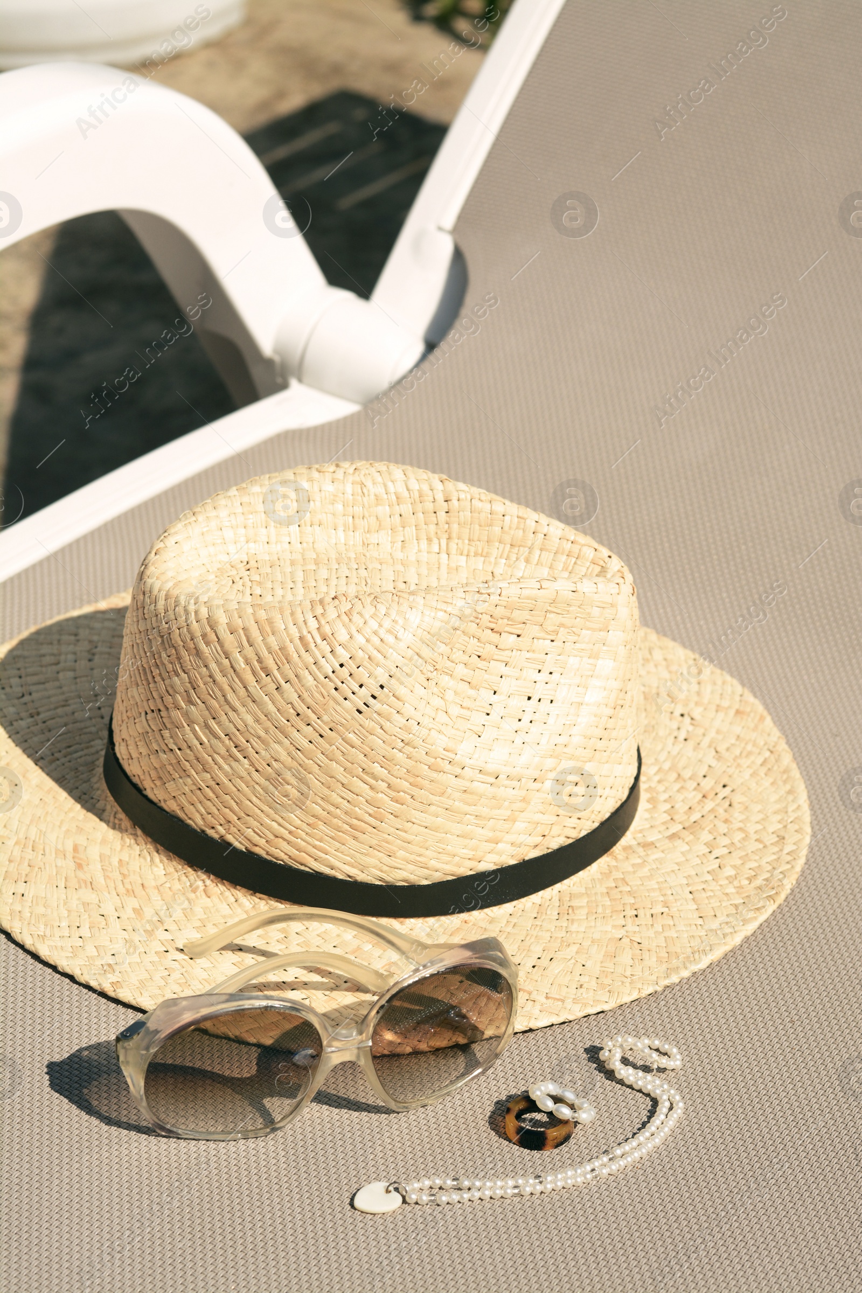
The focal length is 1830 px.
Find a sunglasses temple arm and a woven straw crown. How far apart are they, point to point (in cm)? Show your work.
Sunglasses temple arm: pixel (309, 915), depth ≈ 62.9 cm
Woven straw crown: pixel (381, 676), depth ≈ 62.9 cm
Gap across the image ≈ 8.5 cm
Depth gap = 62.9 − 62.9 = 0.0 cm
Distance = √(gap across the image² + depth gap²) = √(8.5² + 0.0²) = 8.5 cm
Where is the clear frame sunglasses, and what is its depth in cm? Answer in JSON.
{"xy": [299, 1048], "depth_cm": 61.9}
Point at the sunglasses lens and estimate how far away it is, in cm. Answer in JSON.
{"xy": [233, 1072], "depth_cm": 62.4}
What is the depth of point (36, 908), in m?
0.664
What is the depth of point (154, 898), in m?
0.665
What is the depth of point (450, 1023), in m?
0.632
